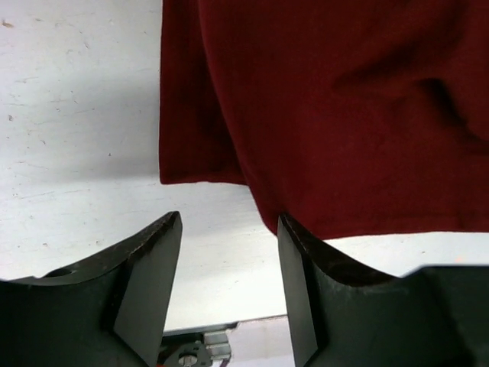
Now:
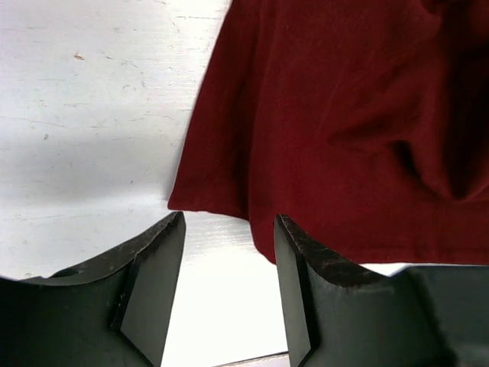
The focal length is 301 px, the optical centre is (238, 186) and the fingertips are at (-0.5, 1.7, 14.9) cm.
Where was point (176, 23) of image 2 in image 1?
out of view
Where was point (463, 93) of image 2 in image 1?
out of view
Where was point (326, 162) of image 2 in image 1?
[331, 115]
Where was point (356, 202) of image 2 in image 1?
[375, 163]
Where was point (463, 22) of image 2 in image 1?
out of view
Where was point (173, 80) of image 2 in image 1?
[119, 36]
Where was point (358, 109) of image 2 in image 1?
[369, 40]
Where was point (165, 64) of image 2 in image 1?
[104, 17]
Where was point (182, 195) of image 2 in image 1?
[172, 168]
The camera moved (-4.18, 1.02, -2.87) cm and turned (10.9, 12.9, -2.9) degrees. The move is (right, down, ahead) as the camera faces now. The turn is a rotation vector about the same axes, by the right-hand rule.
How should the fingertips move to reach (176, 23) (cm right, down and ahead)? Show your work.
Same point in image 1: out of view, so can't triangulate
Depth by eye ≈ 13.7 cm
Right of the camera = (x − centre x) × depth ÷ focal length = (176 − 238) × 13.7 ÷ 301 = -2.8 cm
Down from the camera = (y − centre y) × depth ÷ focal length = (23 − 186) × 13.7 ÷ 301 = -7.4 cm
From the fingertips = (right, down, depth) − fingertips = (-2.8, -7.4, 13.7) − (-0.5, 1.7, 14.9) = (-2.3, -9.1, -1.2) cm
Between the fingers? no
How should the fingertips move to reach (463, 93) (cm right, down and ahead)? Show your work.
Same point in image 1: out of view, so can't triangulate
Depth by eye ≈ 16.0 cm
Right of the camera ≈ 12.1 cm
Down from the camera ≈ -5.0 cm
From the fingertips = (right, down, depth) − fingertips = (12.1, -5.0, 16.0) − (-0.5, 1.7, 14.9) = (12.6, -6.7, 1.1) cm
Between the fingers? no
